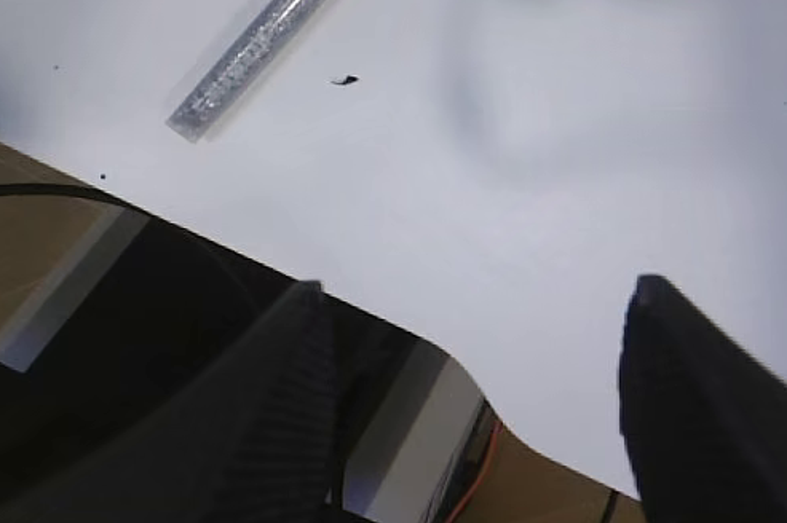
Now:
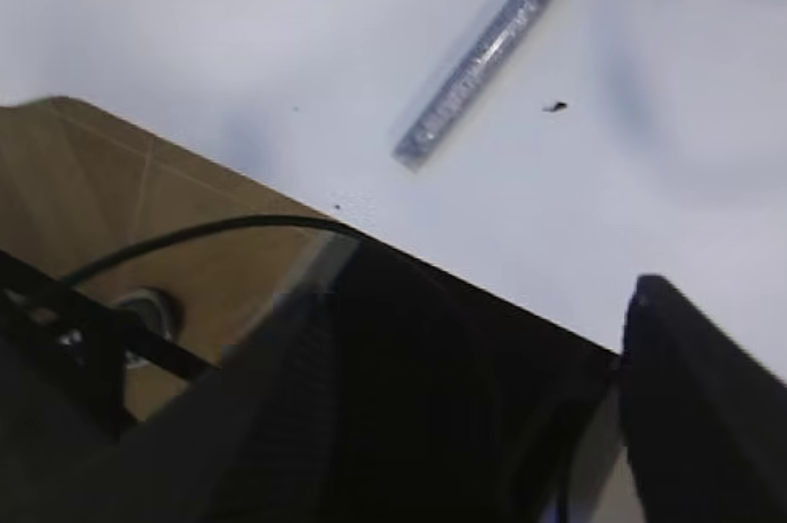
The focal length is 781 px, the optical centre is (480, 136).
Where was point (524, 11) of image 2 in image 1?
out of view
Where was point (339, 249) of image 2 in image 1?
[128, 226]
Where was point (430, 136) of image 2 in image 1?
[209, 104]
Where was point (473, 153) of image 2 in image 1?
[259, 125]
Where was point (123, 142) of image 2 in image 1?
out of view
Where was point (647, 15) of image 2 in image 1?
out of view
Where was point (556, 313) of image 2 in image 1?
[340, 289]
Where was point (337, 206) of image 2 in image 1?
[102, 175]
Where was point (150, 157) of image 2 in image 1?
out of view
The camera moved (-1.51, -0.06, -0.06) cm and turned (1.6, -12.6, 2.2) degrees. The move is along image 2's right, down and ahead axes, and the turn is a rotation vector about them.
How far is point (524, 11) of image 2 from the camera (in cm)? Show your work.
Same point in image 1: out of view, so can't triangulate
Depth ≈ 30.2 cm
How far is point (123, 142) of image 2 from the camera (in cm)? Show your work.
Same point in image 1: out of view, so can't triangulate
Depth ≈ 141.3 cm
